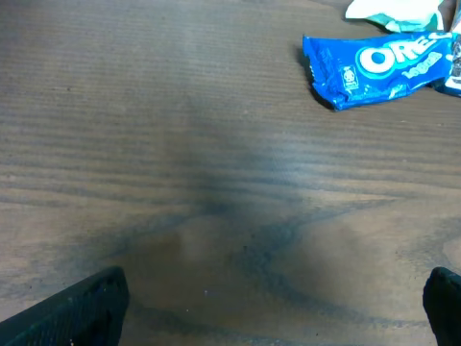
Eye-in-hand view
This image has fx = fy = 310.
1. how should the end effector move to reach the packet at (404, 15), relative to itself
(A) left by 4.2in, down by 3.0in, forward by 8.4in
(B) left by 4.2in, up by 3.0in, forward by 8.4in
(C) right by 4.2in, down by 3.0in, forward by 8.4in
(D) right by 4.2in, up by 3.0in, forward by 8.4in
D
2. how should the end effector move to reach the blue pack at (373, 70), relative to itself
(A) left by 2.7in, down by 1.6in, forward by 6.1in
(B) left by 2.7in, up by 1.6in, forward by 6.1in
(C) right by 2.7in, up by 1.6in, forward by 6.1in
(D) right by 2.7in, down by 1.6in, forward by 6.1in
C
